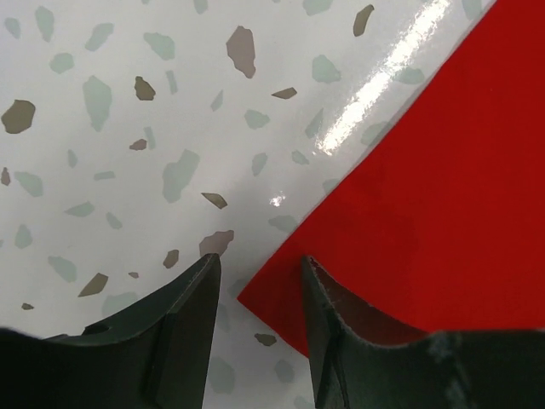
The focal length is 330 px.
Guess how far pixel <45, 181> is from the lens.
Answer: 0.161 m
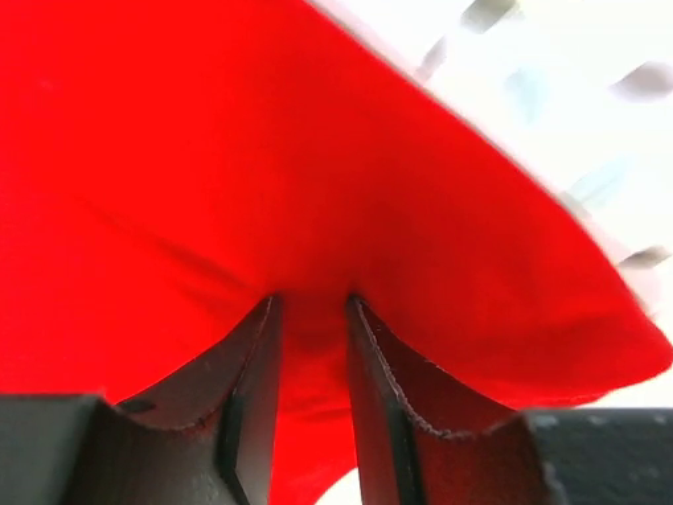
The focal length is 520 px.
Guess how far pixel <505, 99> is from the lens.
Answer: 0.112 m
